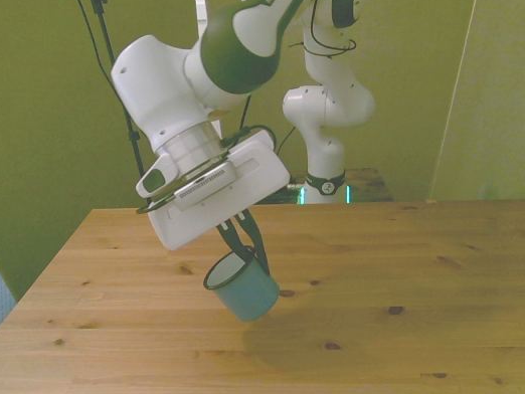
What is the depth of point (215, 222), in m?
0.544
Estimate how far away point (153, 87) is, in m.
0.481
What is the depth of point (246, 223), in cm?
55.2
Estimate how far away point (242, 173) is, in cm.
53.3
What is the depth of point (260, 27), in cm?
47.3
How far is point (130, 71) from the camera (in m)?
0.479
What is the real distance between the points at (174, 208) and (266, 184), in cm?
13.0
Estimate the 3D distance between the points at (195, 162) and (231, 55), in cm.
13.4
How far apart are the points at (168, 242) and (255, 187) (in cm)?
14.3
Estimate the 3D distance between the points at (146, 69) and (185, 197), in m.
0.165
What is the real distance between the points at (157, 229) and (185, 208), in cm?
4.8
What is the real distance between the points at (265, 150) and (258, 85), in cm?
8.1
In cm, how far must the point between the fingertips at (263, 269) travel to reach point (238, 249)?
4.9
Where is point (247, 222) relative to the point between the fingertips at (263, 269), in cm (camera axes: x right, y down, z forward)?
-2.1, -6.9, -2.6
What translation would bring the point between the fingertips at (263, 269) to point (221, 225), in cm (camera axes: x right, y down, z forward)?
-5.7, -6.4, -2.7
